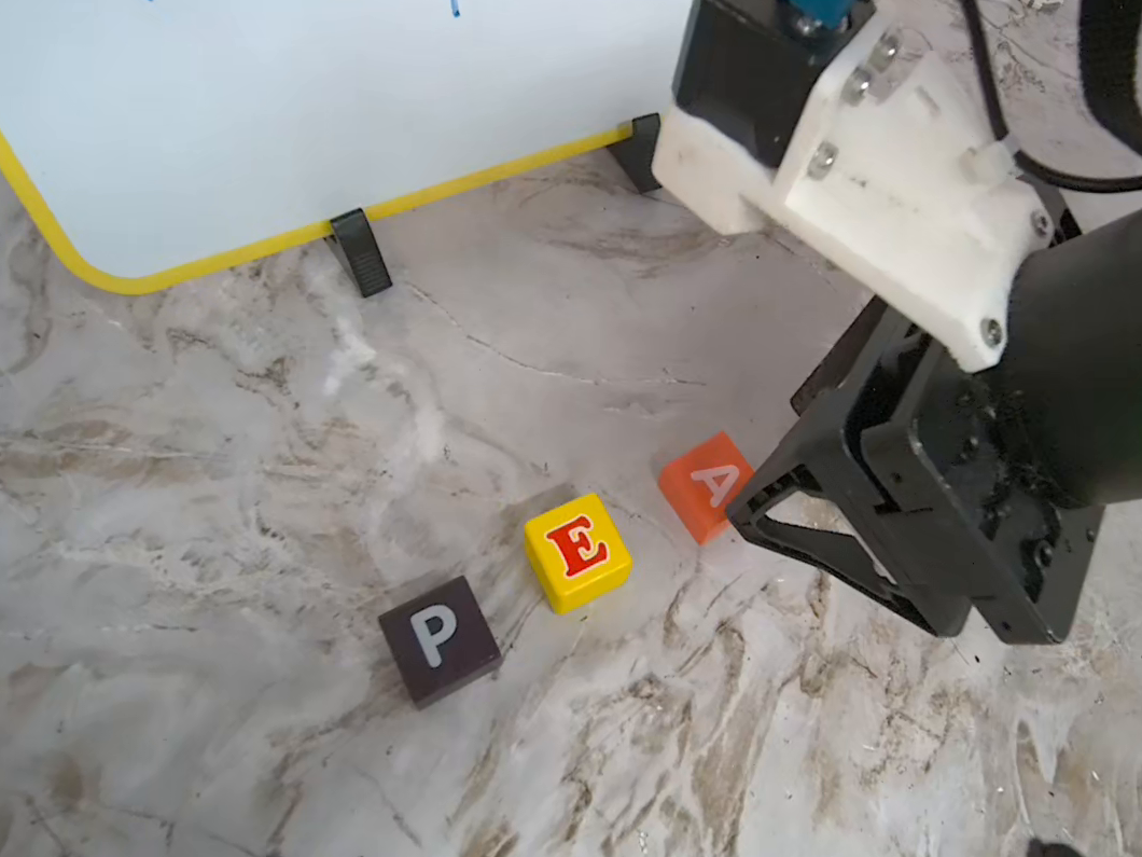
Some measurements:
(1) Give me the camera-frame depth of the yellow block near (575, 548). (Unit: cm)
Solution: 24.9 centimetres
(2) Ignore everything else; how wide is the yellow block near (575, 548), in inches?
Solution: 1.2 inches
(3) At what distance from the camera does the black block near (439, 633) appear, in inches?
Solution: 9.2 inches
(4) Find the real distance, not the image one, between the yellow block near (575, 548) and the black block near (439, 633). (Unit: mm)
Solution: 51 millimetres
